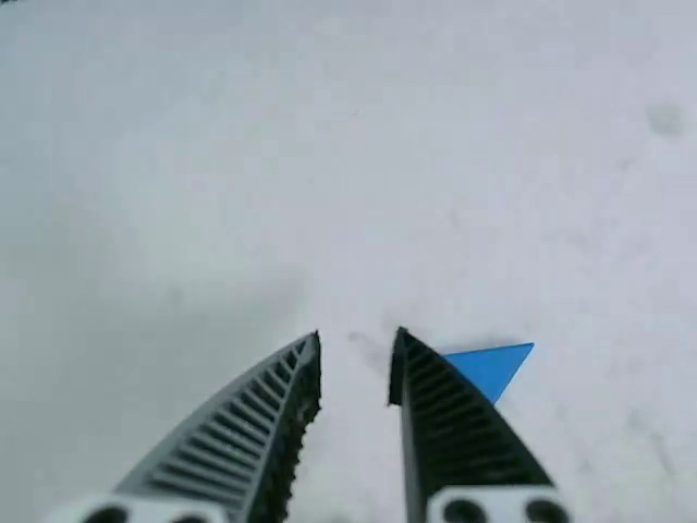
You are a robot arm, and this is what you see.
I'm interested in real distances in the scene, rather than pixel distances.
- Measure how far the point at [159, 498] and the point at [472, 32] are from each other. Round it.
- about 0.22 meters
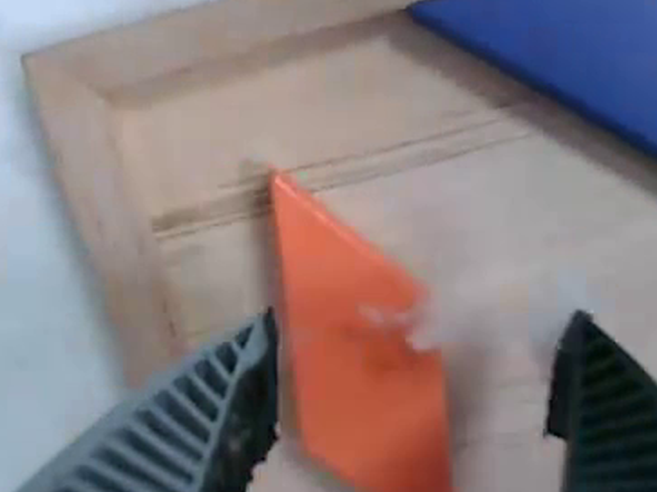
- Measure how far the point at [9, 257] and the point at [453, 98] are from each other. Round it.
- about 0.08 meters
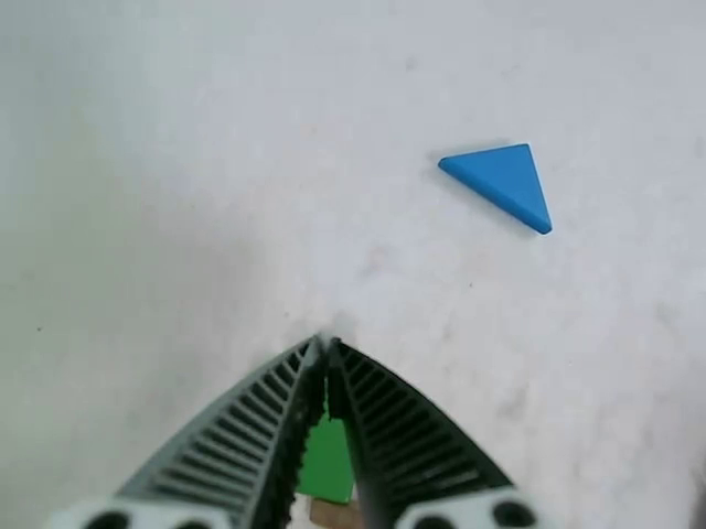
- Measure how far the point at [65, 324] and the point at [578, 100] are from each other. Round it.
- about 0.20 meters
